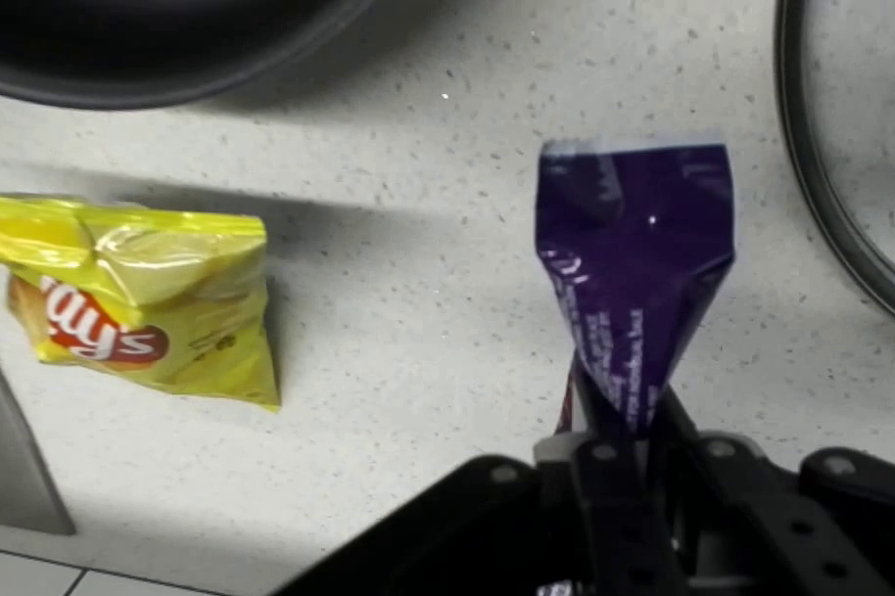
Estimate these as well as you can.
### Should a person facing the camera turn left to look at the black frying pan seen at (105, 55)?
no

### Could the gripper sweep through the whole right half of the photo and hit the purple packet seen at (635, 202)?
yes

